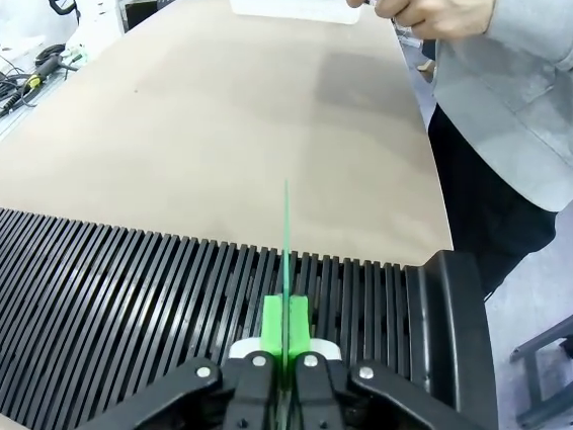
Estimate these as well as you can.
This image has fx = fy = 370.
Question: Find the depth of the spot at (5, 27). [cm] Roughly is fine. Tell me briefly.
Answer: 91cm, roughly.

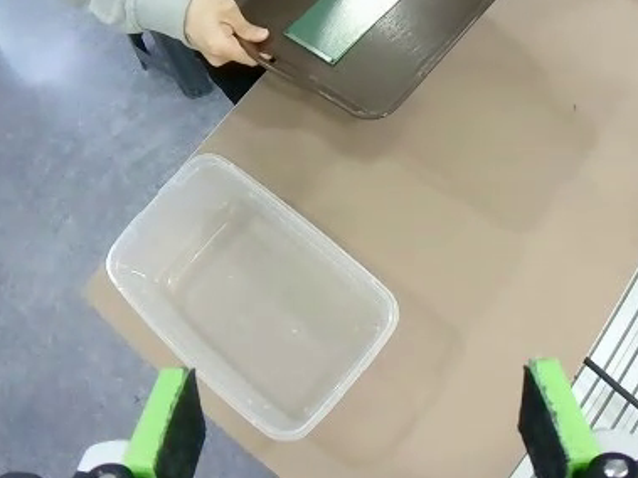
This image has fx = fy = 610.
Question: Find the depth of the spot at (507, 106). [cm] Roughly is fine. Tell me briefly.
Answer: 80cm, roughly.

